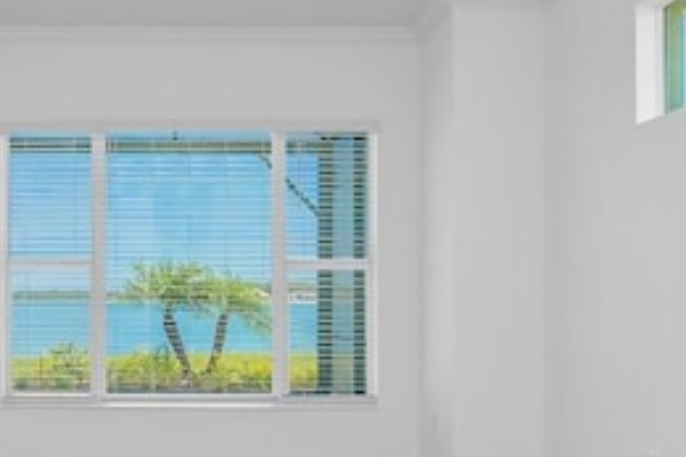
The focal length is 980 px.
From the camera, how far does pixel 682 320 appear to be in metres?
3.94

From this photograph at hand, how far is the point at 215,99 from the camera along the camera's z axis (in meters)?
5.94

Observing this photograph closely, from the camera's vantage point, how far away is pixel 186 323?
5980mm

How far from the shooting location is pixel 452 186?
17.7 ft

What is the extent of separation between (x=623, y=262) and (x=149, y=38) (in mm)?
3013

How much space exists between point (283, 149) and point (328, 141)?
0.28 m

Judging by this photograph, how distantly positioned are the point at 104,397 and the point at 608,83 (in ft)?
10.8

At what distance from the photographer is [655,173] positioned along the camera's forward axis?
4.21 meters

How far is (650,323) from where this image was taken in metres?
4.19

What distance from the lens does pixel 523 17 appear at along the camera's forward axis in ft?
18.0

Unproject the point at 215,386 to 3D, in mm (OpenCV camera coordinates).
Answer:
(-793, 979, 5969)

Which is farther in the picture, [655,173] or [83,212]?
[83,212]

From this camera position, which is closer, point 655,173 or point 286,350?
point 655,173

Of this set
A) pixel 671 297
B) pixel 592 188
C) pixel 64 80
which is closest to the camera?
pixel 671 297

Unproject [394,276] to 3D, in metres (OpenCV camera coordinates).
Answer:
(0.29, 0.29, 6.02)

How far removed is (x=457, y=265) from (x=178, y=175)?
1821 mm

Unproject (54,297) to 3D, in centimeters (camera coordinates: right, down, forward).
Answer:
(-178, 42, 584)

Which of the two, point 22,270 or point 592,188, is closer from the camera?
point 592,188

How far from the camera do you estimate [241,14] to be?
5.54 metres

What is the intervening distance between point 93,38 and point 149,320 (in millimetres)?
1738

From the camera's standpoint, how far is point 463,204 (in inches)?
211

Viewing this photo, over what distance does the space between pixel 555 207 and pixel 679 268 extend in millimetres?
1329

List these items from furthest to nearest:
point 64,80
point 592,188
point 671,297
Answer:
point 64,80
point 592,188
point 671,297
